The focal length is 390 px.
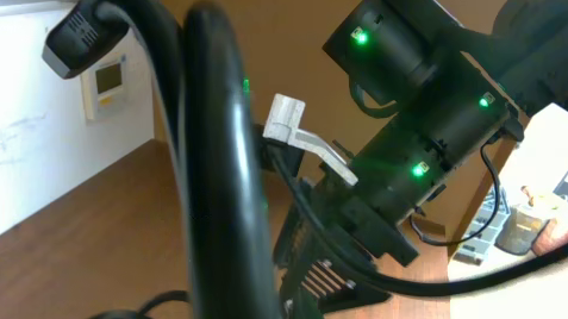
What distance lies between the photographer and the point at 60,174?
79.8cm

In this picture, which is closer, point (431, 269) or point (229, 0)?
point (431, 269)

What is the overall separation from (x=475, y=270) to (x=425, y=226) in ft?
4.641

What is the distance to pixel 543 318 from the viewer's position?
1.820 metres

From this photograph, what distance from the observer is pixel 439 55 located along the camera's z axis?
24.3 centimetres

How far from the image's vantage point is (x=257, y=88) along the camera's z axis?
92.7 cm

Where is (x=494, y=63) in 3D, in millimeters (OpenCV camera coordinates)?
(120, -55, 219)

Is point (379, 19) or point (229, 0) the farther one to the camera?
point (229, 0)

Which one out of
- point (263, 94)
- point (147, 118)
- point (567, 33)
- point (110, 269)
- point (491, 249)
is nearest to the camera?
point (567, 33)

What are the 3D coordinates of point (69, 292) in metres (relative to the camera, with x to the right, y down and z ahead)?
(-0.342, 0.212, 0.611)

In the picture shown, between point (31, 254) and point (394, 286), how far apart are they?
0.674 m

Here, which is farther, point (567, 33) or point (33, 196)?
point (33, 196)

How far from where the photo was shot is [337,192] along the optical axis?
0.833 feet

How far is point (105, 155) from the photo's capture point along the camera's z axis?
0.916 m

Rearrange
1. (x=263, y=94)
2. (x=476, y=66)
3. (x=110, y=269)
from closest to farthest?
(x=476, y=66) < (x=110, y=269) < (x=263, y=94)

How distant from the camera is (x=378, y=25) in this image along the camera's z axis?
24.1 cm

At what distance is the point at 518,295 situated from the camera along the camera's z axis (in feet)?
6.340

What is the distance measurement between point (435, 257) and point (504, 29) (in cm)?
67.9

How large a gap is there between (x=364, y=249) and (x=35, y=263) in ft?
2.093

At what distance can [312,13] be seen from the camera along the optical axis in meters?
0.799

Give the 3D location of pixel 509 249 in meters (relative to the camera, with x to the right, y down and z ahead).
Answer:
(1.336, 0.534, 2.246)

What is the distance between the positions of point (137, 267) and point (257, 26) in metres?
0.551

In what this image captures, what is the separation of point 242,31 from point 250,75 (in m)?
0.100
